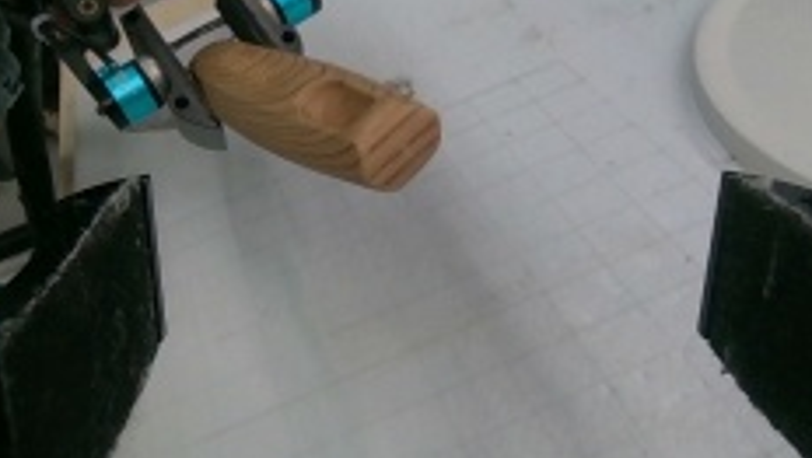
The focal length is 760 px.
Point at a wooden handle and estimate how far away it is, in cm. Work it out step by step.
Location: (323, 117)
Edges: (293, 158), (330, 63)
Span in the image = sqrt((330 - 293)^2 + (158 - 63)^2) = 102 px
Actual span: about 1.9 cm
Depth = focal length * actual span / span in the image = 760 * 1.9 / 102 = 14.2 cm
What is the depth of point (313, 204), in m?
0.33
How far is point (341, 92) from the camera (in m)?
0.14
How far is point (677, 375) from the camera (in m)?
0.22
